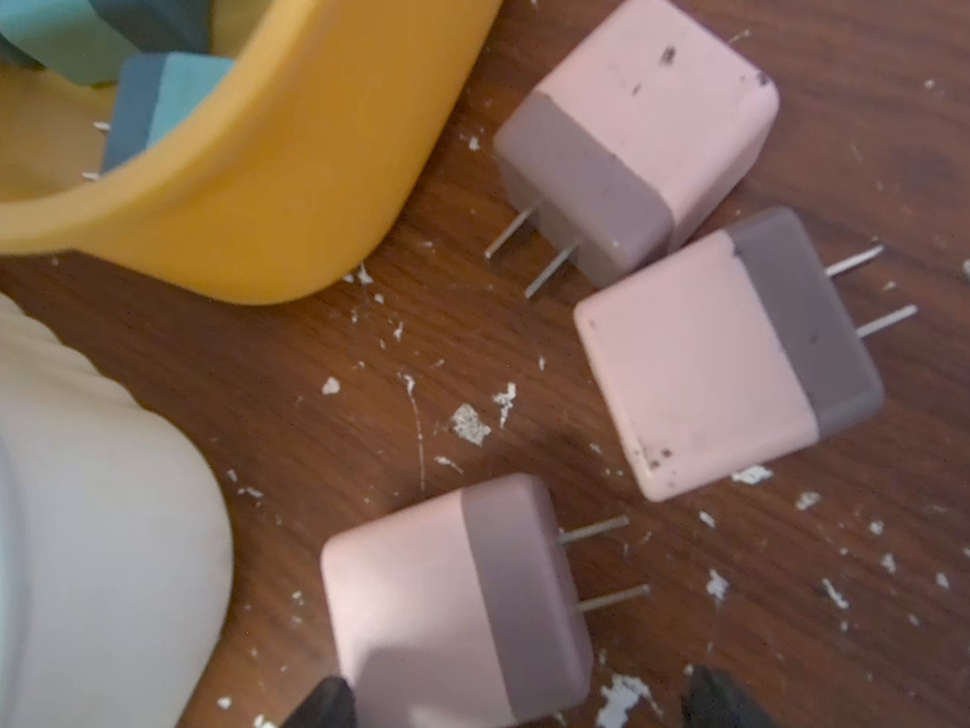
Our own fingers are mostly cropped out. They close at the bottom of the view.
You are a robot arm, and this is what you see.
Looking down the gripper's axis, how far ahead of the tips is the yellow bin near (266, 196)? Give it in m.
0.042

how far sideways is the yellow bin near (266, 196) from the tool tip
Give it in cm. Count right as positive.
-4.6

